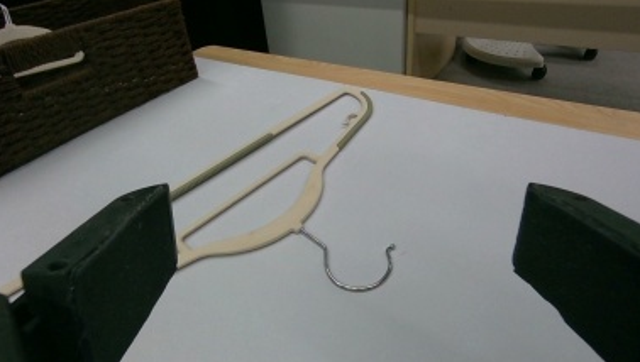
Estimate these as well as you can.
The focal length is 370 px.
Prompt: Which one is more distant from the lens: the basket at pixel <55, 98> or the tabletop at pixel <495, 191>?
Response: the basket

Prompt: Estimate the distance between the camera and point <561, 53>. In cm, please.
Response: 185 cm

Prompt: Which is at less depth: point <578, 257> or point <397, 186>?
Response: point <578, 257>

Prompt: Can you tell how far point <435, 273> is from the camera (cm)?
Response: 25 cm

